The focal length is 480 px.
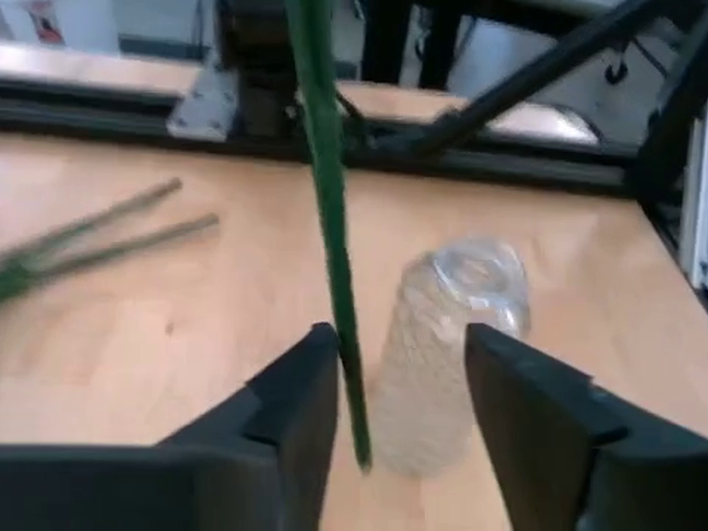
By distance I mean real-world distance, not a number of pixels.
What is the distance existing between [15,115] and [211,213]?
0.208 m

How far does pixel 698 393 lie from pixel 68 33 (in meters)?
2.259

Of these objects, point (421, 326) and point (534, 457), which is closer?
point (534, 457)

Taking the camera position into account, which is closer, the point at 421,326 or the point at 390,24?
the point at 421,326

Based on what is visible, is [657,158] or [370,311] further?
[657,158]

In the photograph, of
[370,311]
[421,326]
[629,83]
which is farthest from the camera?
[629,83]

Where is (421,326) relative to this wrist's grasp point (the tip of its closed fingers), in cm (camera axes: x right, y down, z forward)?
(1.4, 0.3, 6.8)

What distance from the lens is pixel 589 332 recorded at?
0.333 metres

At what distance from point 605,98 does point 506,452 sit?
3.050 meters

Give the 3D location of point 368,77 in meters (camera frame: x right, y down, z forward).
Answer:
(0.025, -0.332, 0.846)

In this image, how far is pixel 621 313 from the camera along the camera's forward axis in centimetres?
34.9

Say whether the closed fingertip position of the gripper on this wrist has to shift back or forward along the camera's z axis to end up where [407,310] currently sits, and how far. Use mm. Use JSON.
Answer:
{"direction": "forward", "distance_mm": 71}

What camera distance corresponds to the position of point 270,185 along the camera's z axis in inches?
16.26

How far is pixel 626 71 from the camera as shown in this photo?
9.640ft

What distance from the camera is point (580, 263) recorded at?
38.4cm

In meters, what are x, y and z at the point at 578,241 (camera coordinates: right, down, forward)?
(0.192, -0.021, 0.404)

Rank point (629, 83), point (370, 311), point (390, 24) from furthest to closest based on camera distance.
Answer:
point (629, 83) > point (390, 24) > point (370, 311)

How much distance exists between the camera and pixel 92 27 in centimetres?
190.4

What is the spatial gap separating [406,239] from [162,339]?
194 millimetres

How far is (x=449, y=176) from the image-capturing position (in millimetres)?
443

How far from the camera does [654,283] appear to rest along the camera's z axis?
1.232ft

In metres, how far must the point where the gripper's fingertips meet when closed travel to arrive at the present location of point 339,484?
0.162

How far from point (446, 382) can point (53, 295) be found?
258 mm

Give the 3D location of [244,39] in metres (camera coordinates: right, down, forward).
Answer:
(-0.081, -0.168, 0.354)

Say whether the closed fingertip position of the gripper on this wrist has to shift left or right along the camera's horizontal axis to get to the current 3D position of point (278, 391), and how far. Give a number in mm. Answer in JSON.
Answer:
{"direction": "left", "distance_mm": 23}

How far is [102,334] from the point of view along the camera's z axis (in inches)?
11.41

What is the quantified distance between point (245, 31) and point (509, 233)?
0.260m
